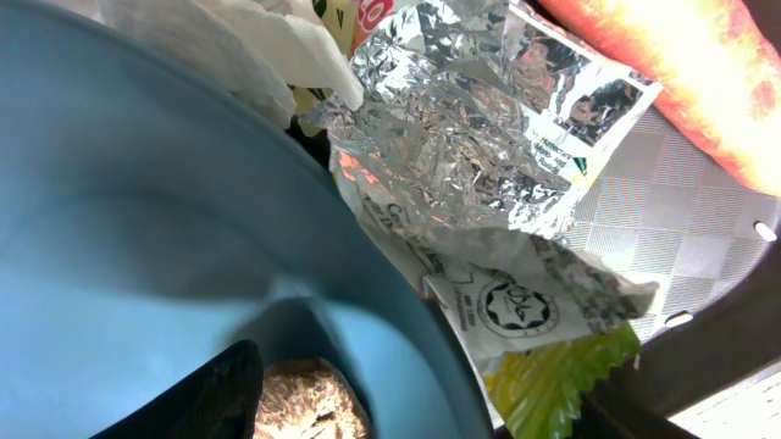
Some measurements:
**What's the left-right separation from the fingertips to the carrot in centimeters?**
5.8cm to the right

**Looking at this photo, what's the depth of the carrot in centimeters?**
7.5cm

